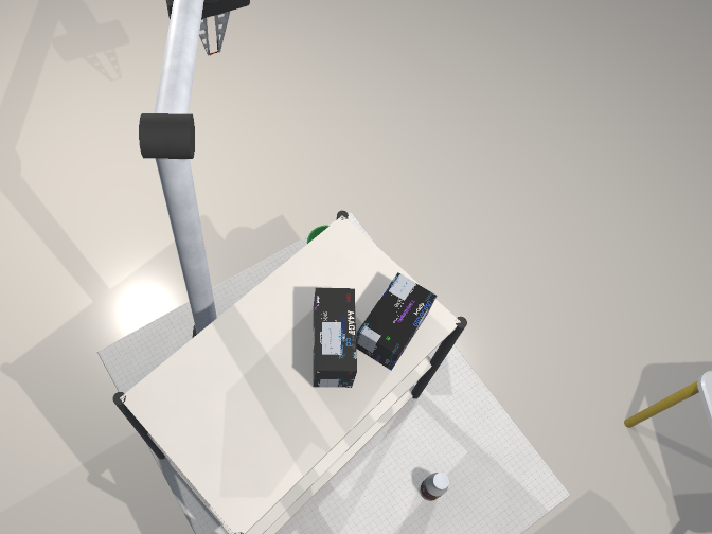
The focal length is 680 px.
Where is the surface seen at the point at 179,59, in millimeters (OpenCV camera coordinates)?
(-229, -269, 868)

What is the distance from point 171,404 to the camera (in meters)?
0.995

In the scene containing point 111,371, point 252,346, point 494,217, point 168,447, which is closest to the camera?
point 168,447

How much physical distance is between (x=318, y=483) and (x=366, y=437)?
0.137 meters

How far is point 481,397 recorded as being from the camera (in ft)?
4.873

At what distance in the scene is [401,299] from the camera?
1.036m

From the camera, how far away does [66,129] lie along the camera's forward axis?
8.368ft

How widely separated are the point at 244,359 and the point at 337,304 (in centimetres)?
17.2

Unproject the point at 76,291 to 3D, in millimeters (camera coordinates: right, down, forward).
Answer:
(-952, 85, 2258)

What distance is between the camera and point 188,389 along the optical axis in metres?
1.008

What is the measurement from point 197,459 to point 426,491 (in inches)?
21.22

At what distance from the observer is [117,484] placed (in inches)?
78.61

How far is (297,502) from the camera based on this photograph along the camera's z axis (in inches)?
52.61

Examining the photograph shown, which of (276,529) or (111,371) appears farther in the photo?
(111,371)

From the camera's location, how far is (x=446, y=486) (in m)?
1.285

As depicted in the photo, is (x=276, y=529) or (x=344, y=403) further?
(x=276, y=529)

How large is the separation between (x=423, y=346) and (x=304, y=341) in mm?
187
